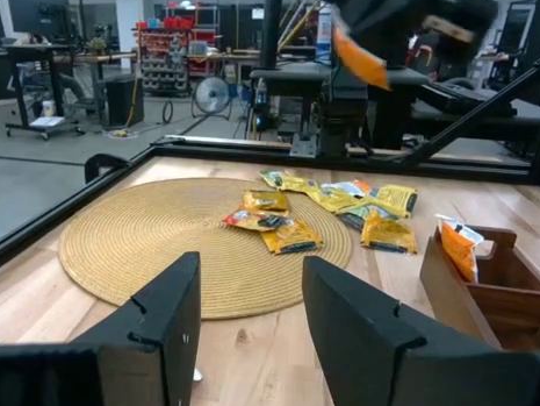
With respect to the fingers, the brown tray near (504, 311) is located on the right.
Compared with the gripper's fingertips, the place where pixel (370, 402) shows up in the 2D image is lower.
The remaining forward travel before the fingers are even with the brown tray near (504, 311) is 170 millimeters.
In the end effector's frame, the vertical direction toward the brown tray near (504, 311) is down.
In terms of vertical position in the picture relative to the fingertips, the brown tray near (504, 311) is further down.
